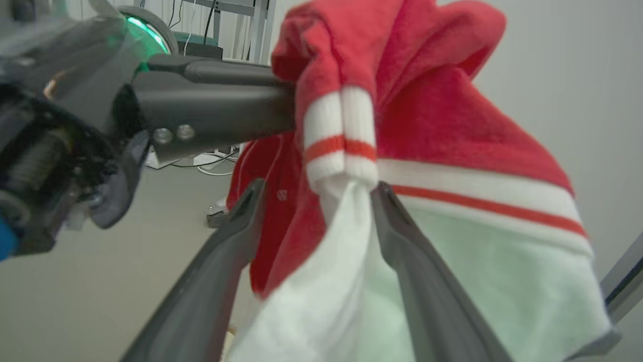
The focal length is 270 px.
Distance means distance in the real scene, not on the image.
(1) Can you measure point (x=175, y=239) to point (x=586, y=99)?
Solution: approximately 104.4 centimeters
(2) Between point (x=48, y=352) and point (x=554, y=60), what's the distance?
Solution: approximately 109.8 centimeters
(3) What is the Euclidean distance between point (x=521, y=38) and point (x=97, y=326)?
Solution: approximately 103.3 centimeters
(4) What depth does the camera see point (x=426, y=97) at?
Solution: approximately 10.0 centimeters
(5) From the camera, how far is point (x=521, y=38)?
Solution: approximately 48.0 centimeters
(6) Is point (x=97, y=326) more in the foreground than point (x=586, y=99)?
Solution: no
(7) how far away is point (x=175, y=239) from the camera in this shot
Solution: approximately 79.8 centimeters
